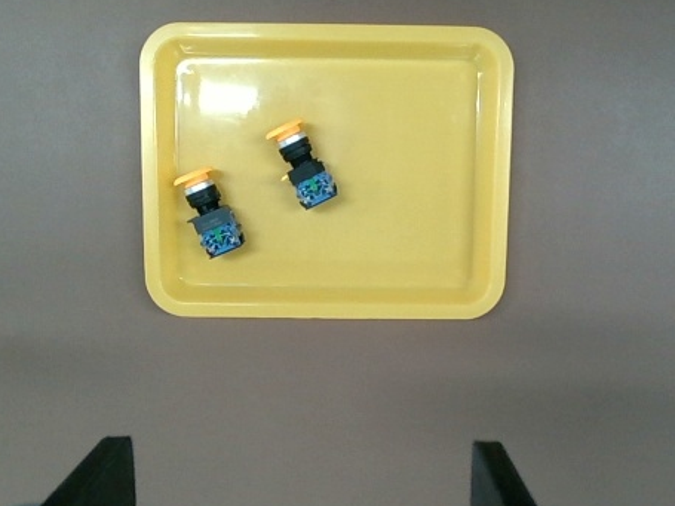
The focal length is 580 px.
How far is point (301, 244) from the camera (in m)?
0.554
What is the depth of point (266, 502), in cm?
58.1
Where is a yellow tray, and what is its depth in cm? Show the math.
Position in the image: (417, 183)
Opposite edges: (142, 169), (509, 173)
Size in pixels = sqrt((509 - 142)**2 + (173 - 169)**2) = 367 px
Physical size ~ 33.7 cm
Depth = focal length * physical size / size in pixels = 580 * 33.7 / 367 = 53.3 cm
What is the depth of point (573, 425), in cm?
57.3
